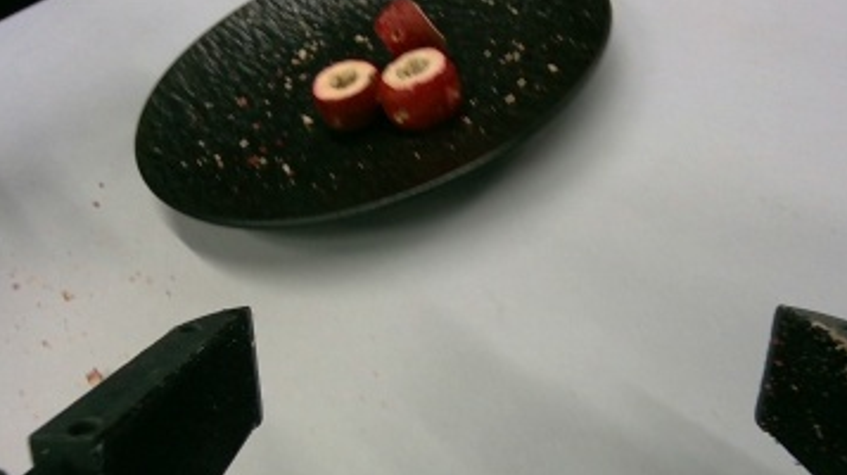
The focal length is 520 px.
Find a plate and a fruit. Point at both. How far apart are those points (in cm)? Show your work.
Plate: at (245, 162), depth ≈ 20.6 cm
Fruit: at (421, 79), depth ≈ 18.4 cm
Gap across the image ≈ 7.6 cm
Depth gap = 20.6 - 18.4 = 2.2 cm
Distance = √(gap across the image² + depth gap²) = √(7.6² + 2.2²) = 7.9 cm
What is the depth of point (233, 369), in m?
0.08
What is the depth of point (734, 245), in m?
0.15
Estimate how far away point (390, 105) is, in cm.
19.1
